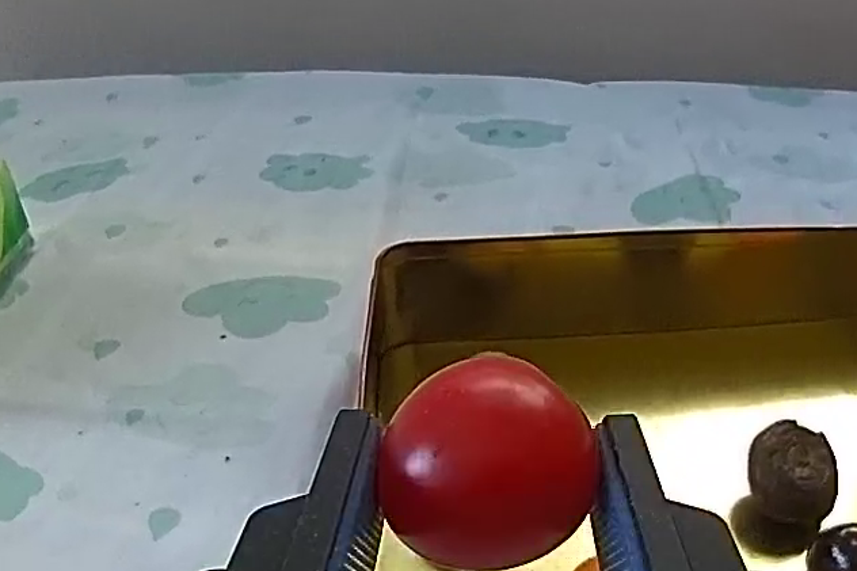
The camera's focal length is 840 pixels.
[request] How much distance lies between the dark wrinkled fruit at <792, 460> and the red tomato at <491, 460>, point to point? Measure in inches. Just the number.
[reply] 7.1
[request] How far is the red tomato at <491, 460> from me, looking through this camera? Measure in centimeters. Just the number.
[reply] 10.5
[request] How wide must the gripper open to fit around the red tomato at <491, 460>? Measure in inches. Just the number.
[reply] 1.2
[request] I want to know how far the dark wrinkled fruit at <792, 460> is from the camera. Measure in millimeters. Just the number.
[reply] 250
